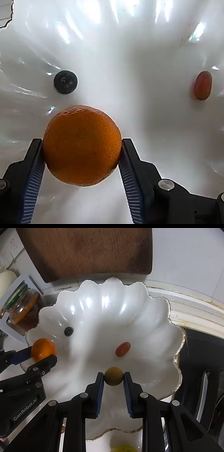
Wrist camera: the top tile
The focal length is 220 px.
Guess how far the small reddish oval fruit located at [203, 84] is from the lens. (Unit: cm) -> ~17.4 centimetres
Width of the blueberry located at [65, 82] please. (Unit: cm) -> ~2.2 centimetres
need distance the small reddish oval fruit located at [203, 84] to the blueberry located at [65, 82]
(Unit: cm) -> ~12.7 centimetres
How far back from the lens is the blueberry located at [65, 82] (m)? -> ~0.194 metres
